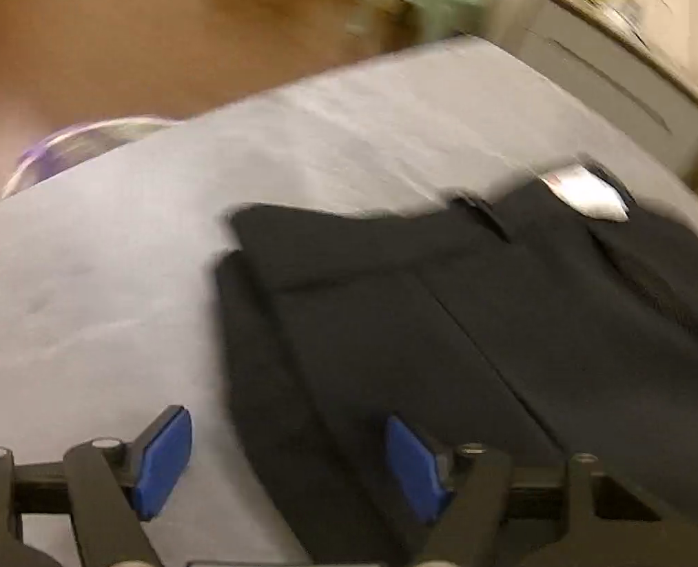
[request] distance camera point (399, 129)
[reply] I'd say 29.6 cm.
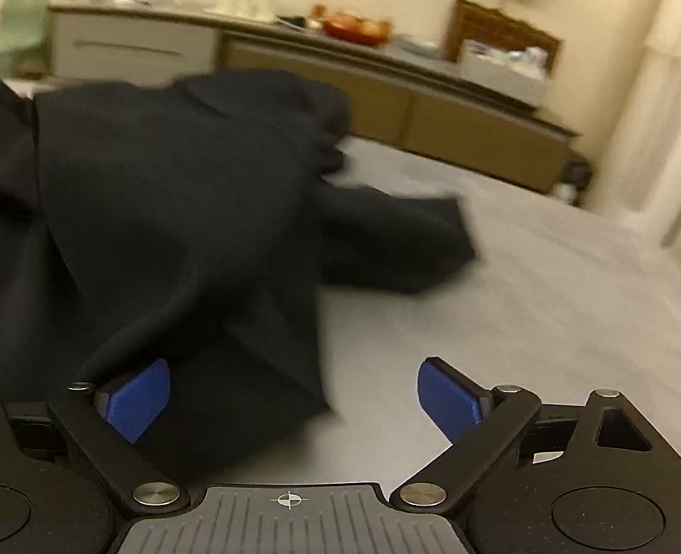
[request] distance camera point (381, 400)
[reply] I'd say 21.4 cm.
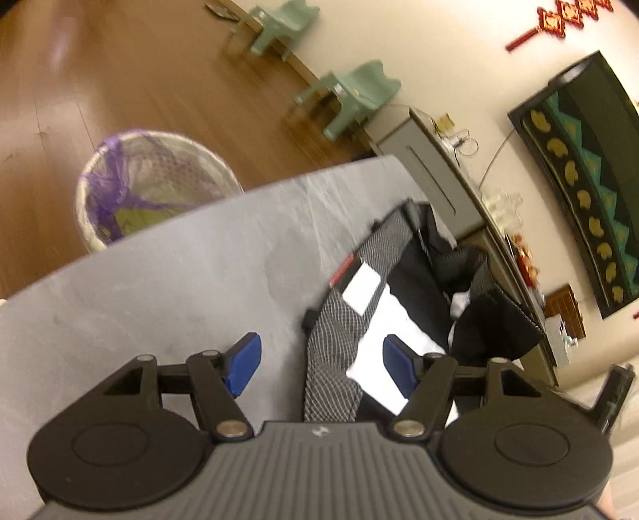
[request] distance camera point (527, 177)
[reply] I'd say 136.5 cm.
